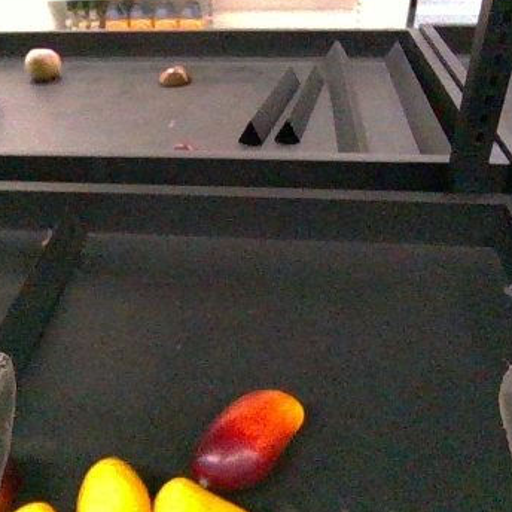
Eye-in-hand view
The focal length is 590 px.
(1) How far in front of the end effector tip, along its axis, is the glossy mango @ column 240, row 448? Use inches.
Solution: 11.1 inches from the fingertips.
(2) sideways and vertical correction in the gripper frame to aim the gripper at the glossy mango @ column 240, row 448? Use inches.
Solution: Move the gripper 0.7 inches to the right and 13.3 inches down.
